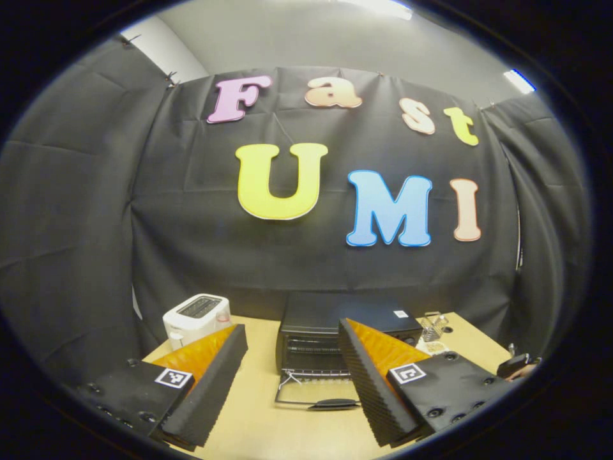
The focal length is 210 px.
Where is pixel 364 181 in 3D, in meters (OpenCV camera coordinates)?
(0.218, -0.202, 0.712)

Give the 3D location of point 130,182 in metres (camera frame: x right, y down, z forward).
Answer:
(-0.783, -0.254, 0.642)

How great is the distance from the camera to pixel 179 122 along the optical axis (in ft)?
2.362

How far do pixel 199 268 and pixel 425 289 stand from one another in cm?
93.0

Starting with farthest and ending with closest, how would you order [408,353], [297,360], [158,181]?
[158,181] > [297,360] > [408,353]

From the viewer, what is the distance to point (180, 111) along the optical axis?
2.370 feet

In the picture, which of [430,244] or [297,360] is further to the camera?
[430,244]

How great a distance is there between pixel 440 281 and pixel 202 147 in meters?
1.208

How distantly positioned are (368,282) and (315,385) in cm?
46.6

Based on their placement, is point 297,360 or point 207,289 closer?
point 297,360

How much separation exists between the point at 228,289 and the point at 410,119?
1.150m

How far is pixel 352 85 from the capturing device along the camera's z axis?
0.734 m

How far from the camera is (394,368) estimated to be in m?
0.068

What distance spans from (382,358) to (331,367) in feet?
1.465

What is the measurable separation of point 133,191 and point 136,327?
74.1 cm

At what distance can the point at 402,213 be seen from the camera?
712 millimetres

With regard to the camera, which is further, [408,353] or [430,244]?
[430,244]

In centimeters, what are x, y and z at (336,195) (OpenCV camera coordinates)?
(10.8, -14.1, 71.7)

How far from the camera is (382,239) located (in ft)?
2.345

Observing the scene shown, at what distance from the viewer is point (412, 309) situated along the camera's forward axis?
72.1cm

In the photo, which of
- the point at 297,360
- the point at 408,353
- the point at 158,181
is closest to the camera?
the point at 408,353

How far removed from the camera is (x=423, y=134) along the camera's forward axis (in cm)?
72.2

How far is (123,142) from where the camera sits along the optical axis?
541 millimetres
